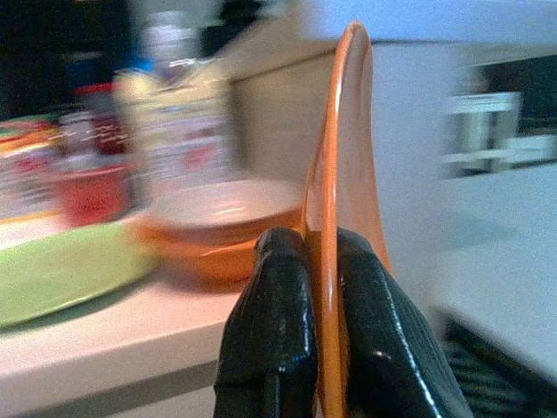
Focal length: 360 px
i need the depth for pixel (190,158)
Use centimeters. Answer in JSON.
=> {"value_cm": 54.2}
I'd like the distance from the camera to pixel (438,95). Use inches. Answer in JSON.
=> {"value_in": 11.8}
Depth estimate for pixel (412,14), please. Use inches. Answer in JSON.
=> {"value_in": 10.0}
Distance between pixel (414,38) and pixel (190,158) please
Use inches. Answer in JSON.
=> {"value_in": 14.3}
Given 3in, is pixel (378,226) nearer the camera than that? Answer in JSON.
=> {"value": false}
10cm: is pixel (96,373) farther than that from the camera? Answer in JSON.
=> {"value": true}
